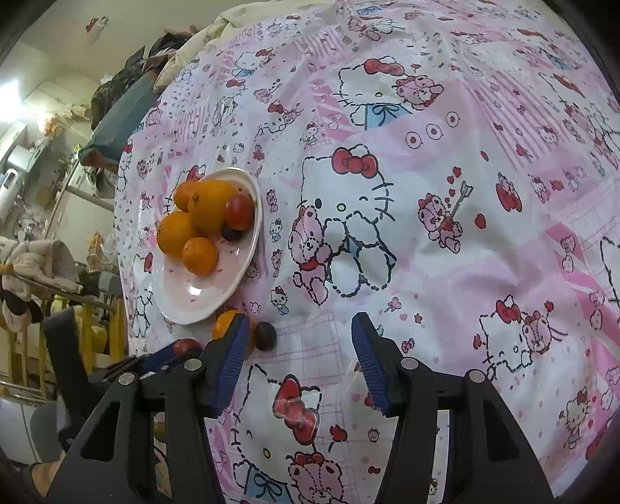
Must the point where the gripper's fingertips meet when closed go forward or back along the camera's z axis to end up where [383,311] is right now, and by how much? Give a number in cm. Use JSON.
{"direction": "forward", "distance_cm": 2.9}

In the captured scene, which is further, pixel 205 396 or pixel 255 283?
pixel 255 283

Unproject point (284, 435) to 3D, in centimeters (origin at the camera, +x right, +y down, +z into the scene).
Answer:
(-1.2, 13.4, 14.5)

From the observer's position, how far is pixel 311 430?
0.136 m

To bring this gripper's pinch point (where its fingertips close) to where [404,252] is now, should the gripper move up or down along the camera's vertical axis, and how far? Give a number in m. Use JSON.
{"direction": "up", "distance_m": 0.041}

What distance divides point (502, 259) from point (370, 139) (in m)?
0.152

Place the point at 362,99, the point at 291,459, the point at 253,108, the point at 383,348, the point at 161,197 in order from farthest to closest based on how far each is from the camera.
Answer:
the point at 161,197
the point at 253,108
the point at 362,99
the point at 291,459
the point at 383,348

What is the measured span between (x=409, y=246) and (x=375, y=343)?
4.01 inches

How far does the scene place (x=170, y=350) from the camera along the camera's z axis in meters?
0.216

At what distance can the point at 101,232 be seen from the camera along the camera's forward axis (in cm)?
188.9

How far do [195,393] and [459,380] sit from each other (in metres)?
0.093

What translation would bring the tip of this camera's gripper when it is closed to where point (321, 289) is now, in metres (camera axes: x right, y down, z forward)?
(0.015, -0.012, 0.054)

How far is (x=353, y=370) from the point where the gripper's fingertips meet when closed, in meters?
0.056

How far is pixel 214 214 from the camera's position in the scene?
246 mm

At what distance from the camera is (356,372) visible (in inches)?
5.74

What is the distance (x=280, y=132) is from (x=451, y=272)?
0.822ft

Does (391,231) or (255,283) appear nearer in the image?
(391,231)

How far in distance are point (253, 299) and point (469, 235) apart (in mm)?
190

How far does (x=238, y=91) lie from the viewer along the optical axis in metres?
0.342

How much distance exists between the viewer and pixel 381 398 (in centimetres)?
6.8

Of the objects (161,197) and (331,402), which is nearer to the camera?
(331,402)

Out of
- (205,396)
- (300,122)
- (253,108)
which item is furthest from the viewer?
(253,108)

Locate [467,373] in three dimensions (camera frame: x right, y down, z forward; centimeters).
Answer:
(6.1, 4.2, 6.4)

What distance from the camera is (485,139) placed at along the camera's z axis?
12.9cm

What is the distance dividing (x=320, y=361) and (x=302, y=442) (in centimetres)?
6.6

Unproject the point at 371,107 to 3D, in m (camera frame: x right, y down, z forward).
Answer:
(0.074, -0.157, 0.207)

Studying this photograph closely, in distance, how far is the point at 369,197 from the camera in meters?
0.181
